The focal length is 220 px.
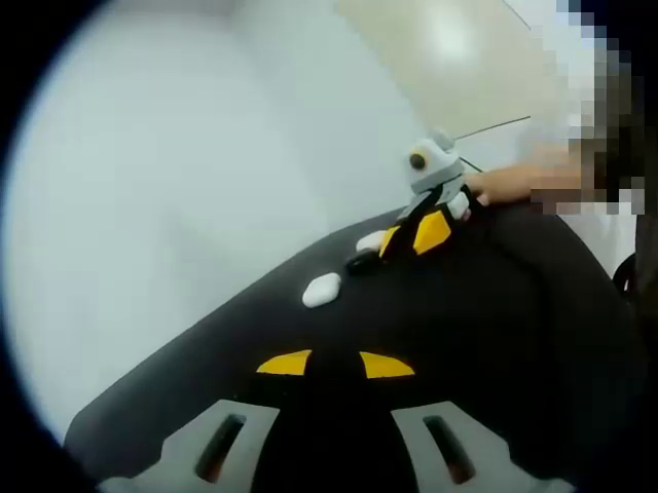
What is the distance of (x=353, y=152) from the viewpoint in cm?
72.4

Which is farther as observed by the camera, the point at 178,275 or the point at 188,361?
the point at 178,275

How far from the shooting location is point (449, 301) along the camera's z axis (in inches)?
5.92

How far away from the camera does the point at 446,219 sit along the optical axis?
19.9 cm

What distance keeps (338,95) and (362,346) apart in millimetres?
804

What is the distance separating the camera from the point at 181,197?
0.48 metres

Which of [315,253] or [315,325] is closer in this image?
[315,325]

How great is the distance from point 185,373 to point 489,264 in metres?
0.38

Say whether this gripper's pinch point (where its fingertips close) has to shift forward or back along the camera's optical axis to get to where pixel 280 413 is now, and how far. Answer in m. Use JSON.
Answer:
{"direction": "back", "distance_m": 0.067}

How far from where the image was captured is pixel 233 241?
0.60 m

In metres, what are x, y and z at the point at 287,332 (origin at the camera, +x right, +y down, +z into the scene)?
(-0.052, 0.087, 0.221)

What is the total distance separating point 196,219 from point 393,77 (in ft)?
2.44

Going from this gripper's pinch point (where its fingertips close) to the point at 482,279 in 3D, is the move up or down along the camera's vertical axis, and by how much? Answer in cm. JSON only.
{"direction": "up", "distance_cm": 2.7}

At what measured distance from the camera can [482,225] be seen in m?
0.24

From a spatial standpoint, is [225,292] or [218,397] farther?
[225,292]

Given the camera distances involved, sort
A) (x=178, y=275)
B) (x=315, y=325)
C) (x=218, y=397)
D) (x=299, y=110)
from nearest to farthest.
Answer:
1. (x=218, y=397)
2. (x=315, y=325)
3. (x=178, y=275)
4. (x=299, y=110)

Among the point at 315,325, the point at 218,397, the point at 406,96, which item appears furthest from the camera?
the point at 406,96

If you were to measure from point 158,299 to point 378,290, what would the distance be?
0.53 metres

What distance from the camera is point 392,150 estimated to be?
0.65 m

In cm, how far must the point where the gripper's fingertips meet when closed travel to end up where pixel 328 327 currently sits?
7.5

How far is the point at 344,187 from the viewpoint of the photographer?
2.645ft

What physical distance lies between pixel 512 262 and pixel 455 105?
595 millimetres

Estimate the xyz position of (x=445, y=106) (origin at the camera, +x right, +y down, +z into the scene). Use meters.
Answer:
(0.334, -0.442, 0.487)

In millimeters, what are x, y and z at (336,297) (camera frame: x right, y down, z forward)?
(2, 54, 254)

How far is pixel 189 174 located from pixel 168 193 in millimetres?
93

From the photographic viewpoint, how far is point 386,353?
124 mm

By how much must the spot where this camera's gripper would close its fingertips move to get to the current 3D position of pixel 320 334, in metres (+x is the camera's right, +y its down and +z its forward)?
(-0.011, 0.024, 0.064)
